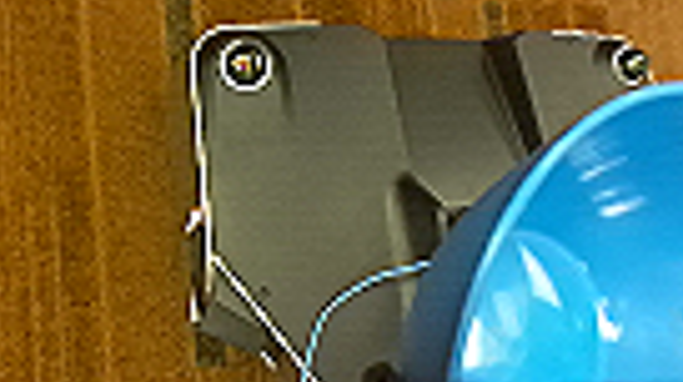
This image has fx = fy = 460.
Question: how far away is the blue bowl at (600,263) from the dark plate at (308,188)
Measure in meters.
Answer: 0.314 meters.

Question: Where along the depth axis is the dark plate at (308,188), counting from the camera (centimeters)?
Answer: 46.1 centimeters.

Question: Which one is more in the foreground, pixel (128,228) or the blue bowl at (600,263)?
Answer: The blue bowl at (600,263).

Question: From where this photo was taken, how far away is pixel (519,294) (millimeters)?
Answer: 173 millimeters.

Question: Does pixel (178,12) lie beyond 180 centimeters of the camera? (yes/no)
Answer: No.

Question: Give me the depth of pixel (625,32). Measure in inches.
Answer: 44.4 inches.

